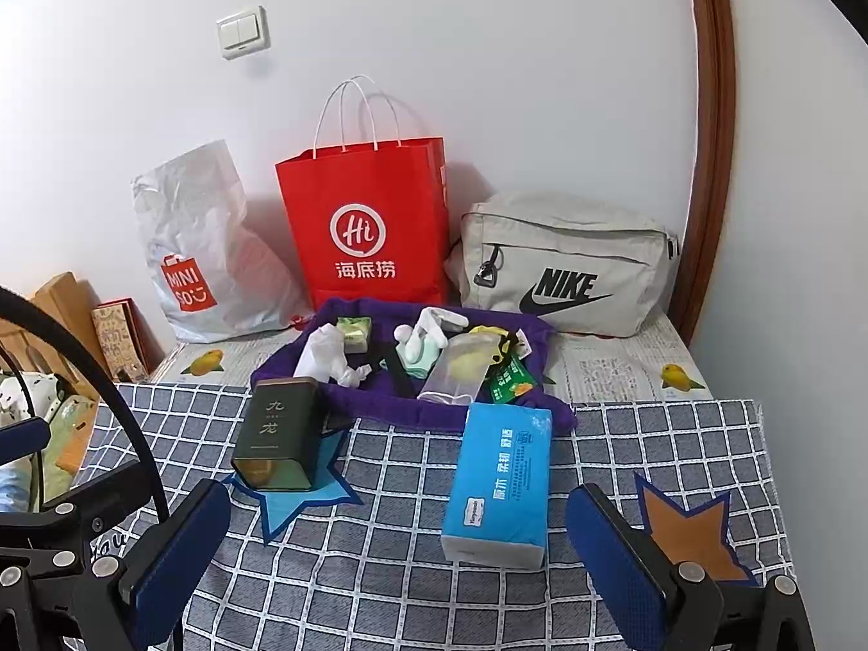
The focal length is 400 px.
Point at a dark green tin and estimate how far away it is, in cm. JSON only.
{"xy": [279, 437], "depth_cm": 39.3}
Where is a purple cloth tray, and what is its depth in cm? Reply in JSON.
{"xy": [275, 370], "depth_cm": 50.4}
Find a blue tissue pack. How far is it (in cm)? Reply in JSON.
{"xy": [500, 485], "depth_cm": 32.6}
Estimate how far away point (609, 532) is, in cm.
8.2
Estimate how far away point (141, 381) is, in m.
0.84
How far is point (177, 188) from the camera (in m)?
0.45
